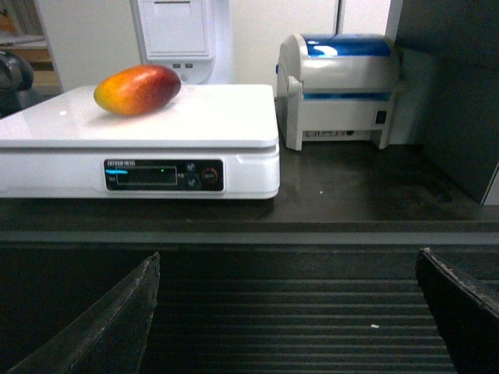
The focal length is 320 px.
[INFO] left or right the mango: Left
